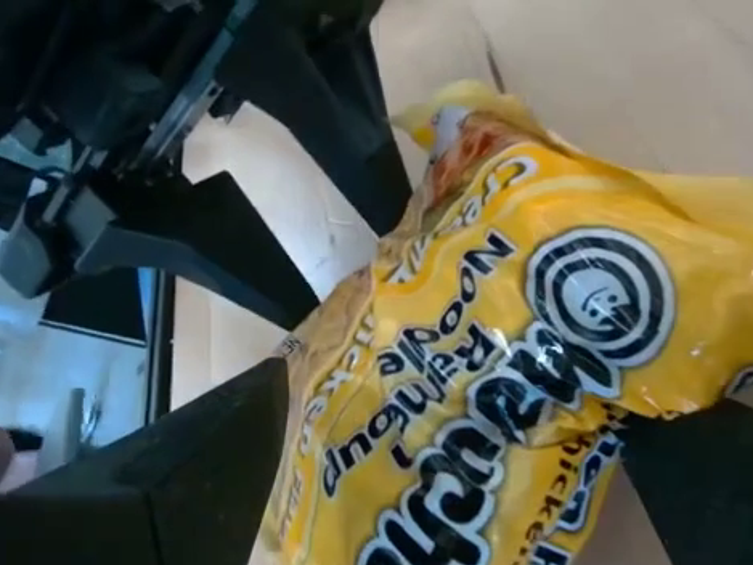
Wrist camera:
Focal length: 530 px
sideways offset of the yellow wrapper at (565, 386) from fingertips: 15 mm right
